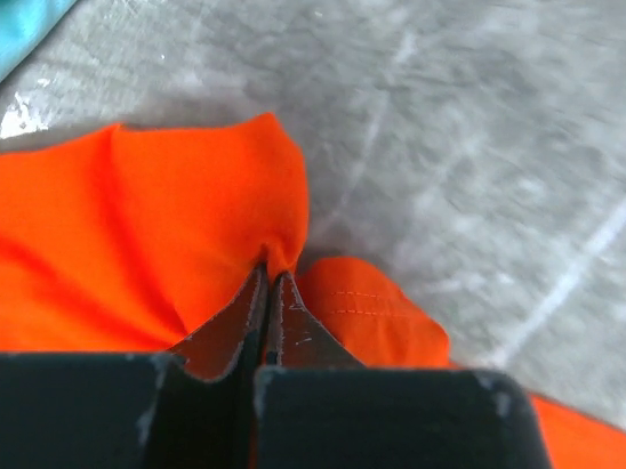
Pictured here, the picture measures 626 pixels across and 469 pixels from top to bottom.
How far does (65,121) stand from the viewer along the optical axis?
0.458ft

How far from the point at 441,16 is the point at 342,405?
6.01 inches

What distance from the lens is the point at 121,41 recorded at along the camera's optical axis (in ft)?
0.438

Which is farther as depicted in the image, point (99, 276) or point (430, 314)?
point (430, 314)

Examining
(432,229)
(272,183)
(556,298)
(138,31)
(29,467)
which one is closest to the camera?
(29,467)

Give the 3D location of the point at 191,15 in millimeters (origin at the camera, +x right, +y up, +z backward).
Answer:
(-38, 68, -135)

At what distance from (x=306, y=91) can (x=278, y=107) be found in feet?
0.037

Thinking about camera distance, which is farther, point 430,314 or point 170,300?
point 430,314

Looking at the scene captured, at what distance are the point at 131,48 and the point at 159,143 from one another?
0.030m

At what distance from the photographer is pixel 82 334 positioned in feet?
0.538

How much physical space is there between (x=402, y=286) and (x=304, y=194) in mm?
67

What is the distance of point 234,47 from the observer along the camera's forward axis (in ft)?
0.464

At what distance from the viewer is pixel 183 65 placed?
0.140 m

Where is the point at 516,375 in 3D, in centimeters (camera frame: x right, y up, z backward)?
(10.6, -7.3, -23.7)

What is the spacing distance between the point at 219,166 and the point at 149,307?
5.9 cm

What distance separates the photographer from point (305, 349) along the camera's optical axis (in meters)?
0.083

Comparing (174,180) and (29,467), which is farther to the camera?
(174,180)

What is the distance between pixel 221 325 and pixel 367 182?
0.312 feet

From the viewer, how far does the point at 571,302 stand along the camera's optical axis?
22.2cm

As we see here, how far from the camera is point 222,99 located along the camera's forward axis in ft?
0.484

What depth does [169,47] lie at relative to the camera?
137 mm

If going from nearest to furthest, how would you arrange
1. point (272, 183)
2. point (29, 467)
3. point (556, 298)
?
point (29, 467), point (272, 183), point (556, 298)

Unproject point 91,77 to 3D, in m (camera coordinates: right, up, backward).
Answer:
(-0.070, 0.050, -0.136)
